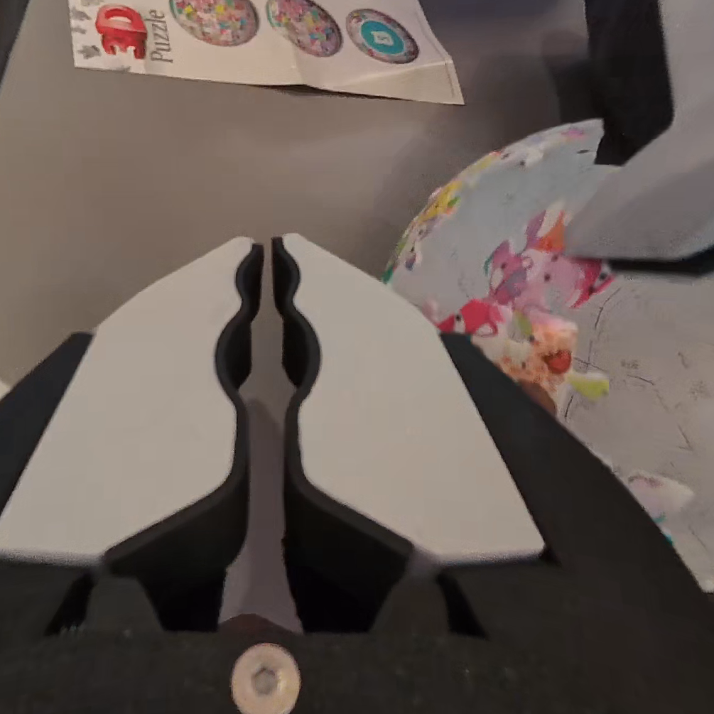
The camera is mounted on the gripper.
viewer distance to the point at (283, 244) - 117 mm
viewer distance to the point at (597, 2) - 344 mm
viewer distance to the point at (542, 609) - 65 mm
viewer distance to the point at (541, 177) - 151 mm
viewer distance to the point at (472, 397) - 88 mm
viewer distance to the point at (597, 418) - 143 mm
